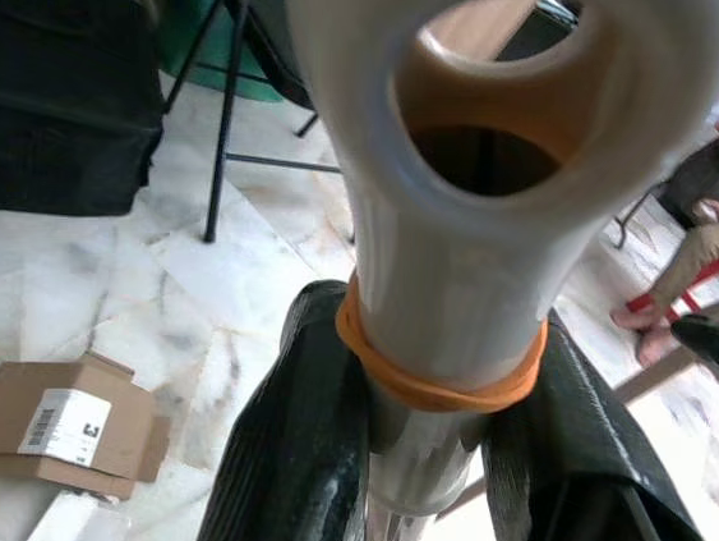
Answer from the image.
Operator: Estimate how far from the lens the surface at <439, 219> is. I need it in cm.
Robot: about 6.4 cm
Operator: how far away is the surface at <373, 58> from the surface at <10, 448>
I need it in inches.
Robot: about 31.4 in
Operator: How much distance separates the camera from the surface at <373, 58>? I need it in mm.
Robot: about 58 mm
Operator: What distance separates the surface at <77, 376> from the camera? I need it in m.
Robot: about 0.745 m
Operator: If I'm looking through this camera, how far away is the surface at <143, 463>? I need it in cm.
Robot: about 77.5 cm
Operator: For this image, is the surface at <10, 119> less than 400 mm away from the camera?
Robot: no
